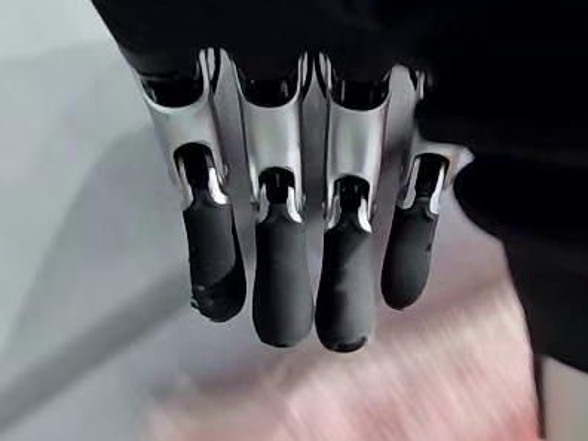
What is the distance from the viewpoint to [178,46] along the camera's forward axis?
8.6 cm

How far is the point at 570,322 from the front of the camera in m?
0.066

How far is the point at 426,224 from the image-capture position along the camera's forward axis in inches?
5.46

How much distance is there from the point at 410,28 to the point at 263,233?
0.258 feet

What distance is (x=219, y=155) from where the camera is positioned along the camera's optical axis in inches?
4.97

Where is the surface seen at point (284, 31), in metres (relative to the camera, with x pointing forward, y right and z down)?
(0.077, -0.001, -0.030)

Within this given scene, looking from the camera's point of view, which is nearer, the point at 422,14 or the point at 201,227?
the point at 422,14

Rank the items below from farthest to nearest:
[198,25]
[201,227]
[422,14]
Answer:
1. [201,227]
2. [198,25]
3. [422,14]

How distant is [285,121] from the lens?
11.8 cm

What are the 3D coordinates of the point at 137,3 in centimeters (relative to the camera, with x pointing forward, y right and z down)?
(7.8, -2.4, -3.3)

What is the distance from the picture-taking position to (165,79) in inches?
4.17

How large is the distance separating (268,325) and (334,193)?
0.136 feet

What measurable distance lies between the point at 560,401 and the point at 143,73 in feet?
0.341

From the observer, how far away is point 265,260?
130mm

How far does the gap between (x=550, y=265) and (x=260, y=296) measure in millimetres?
83

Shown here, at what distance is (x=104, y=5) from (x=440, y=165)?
0.310ft

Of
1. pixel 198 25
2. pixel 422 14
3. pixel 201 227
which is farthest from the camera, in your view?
pixel 201 227

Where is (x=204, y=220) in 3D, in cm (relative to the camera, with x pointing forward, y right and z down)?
(12.8, -2.4, 0.0)

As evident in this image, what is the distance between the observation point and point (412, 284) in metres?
0.140

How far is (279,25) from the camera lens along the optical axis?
0.248ft

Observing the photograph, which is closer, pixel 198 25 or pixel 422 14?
pixel 422 14
